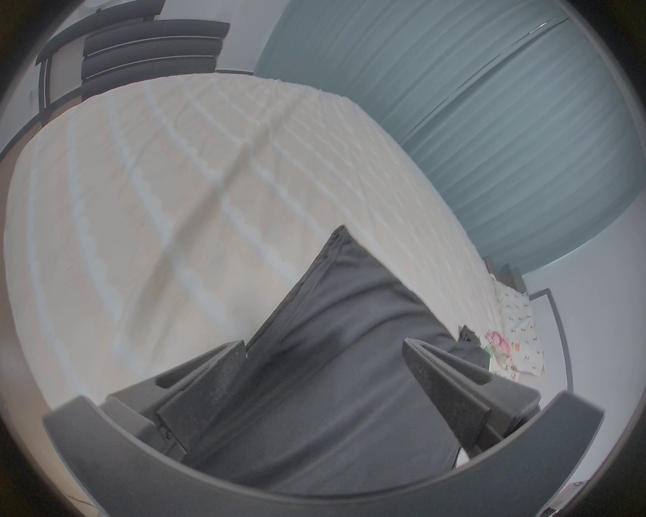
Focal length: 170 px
[request] Where along the depth axis is the surface at 448,243, counting from the camera? Use cm.
[reply] 57.5 centimeters.
[request] depth of the surface at 255,300
Use cm.
[reply] Somewhere near 15.5 centimeters.
[request] At what distance from the camera does the surface at 281,387 appear? Use cm.
[reply] 12.8 centimeters or so.
